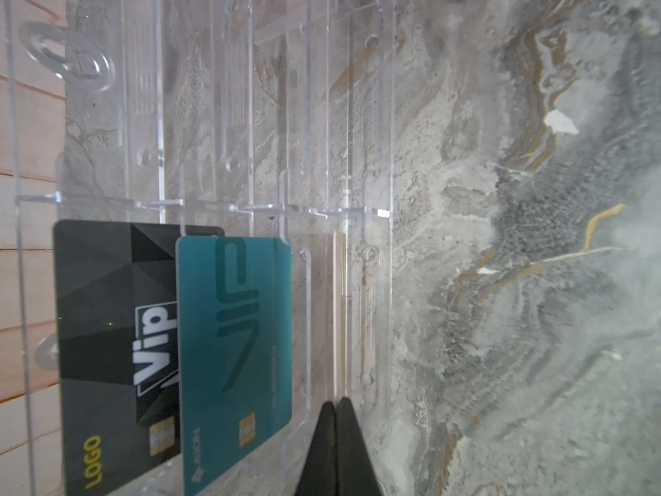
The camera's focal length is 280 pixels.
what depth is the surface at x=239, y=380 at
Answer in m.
0.115 m
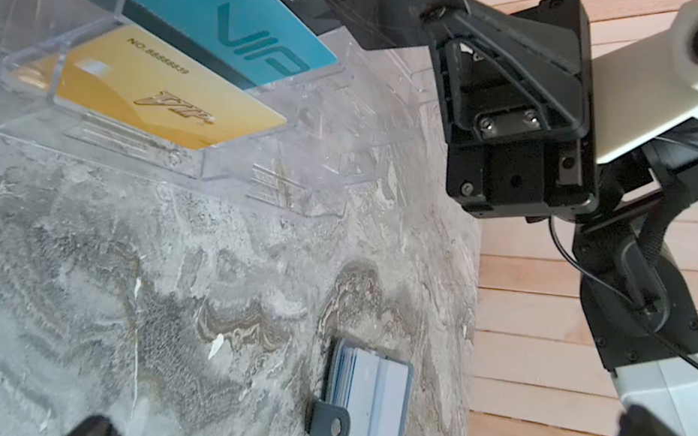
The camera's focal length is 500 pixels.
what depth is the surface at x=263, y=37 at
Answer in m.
0.192 m
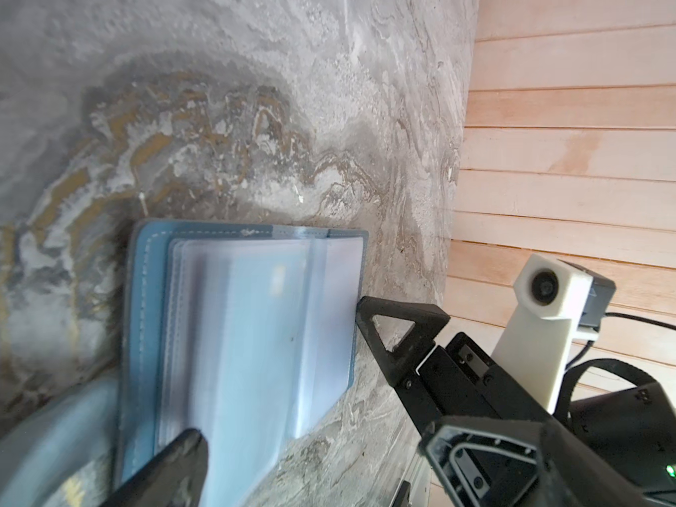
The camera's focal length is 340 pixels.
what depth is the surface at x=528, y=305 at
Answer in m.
0.198 m
